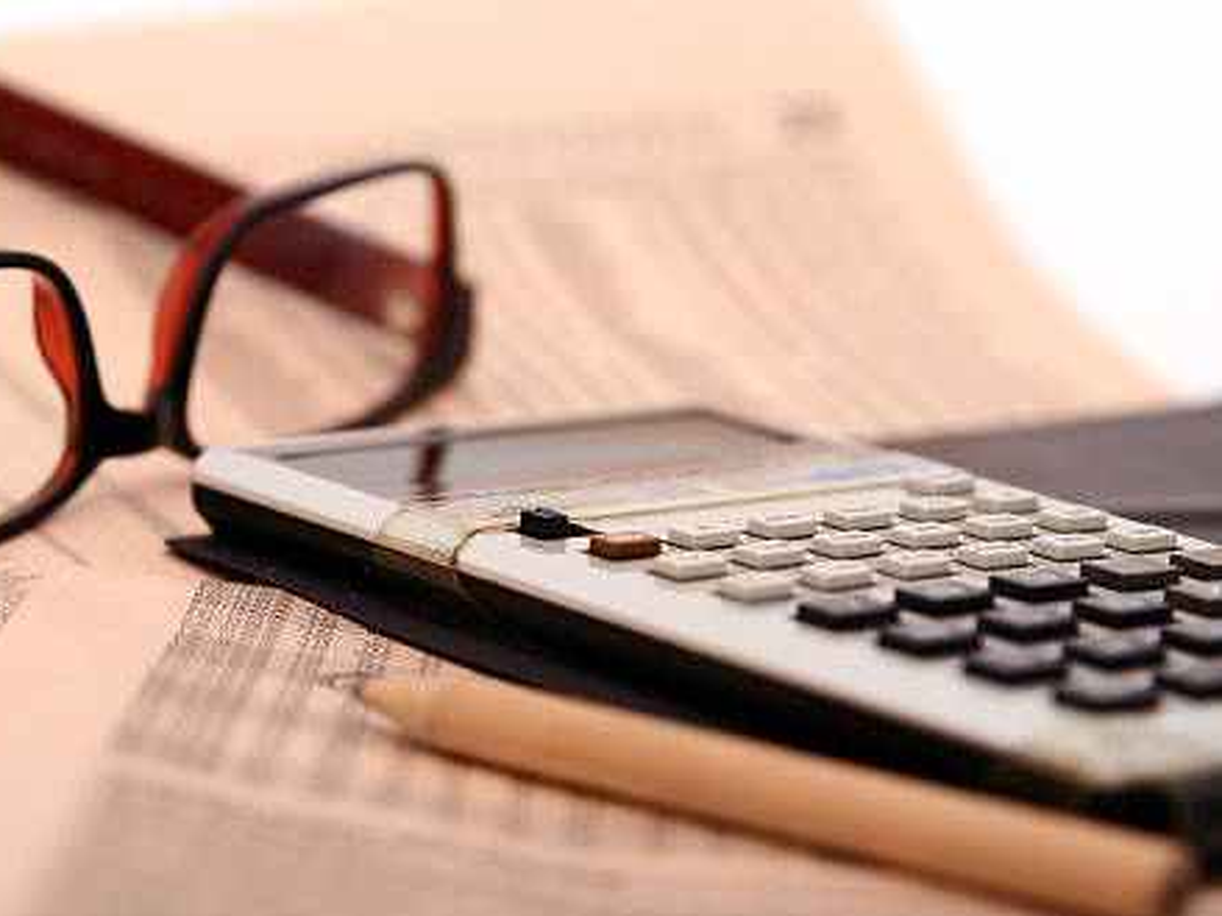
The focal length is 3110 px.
> How far is the pencil at 800,797 from where the picture was taken? Reply in plain English.
The estimated depth of the pencil at 800,797 from the camera is 26.5 centimetres.
> How far is the black calculator button at 1039,583 from where the picture was taken? Reply in plain English.
The image puts the black calculator button at 1039,583 at a depth of 29.5 centimetres.
> How far into the scene is the calculator display screen at 533,452, counting from the camera? Reply in plain English.
The depth of the calculator display screen at 533,452 is 35.7 centimetres.
> Is the point at 875,288 more remote from the camera than the point at 59,845? Yes or no?
yes
